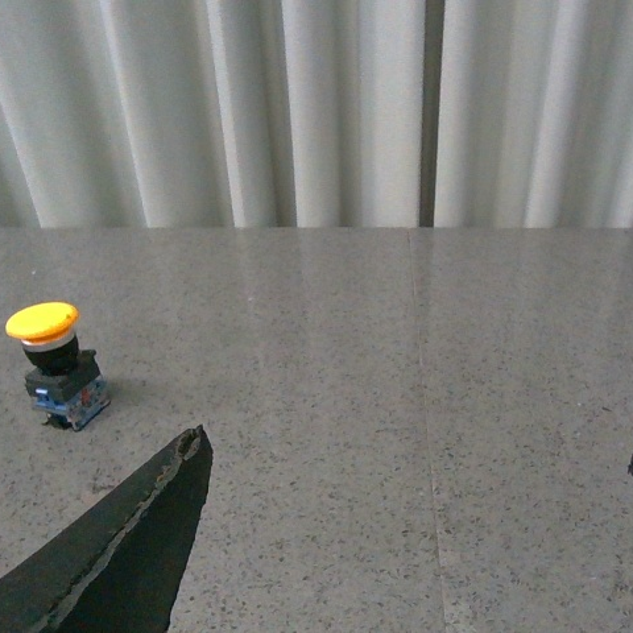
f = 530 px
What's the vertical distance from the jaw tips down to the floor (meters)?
0.162 meters
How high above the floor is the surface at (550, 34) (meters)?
0.217 meters
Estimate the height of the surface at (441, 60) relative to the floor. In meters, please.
0.189 meters
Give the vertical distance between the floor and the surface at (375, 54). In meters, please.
0.196 meters
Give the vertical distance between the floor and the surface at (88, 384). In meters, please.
0.025 meters
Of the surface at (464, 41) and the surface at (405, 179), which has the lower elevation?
The surface at (405, 179)
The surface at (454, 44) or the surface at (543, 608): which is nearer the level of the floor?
The surface at (543, 608)
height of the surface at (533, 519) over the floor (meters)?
0.000 meters
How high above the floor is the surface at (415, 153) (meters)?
0.086 meters
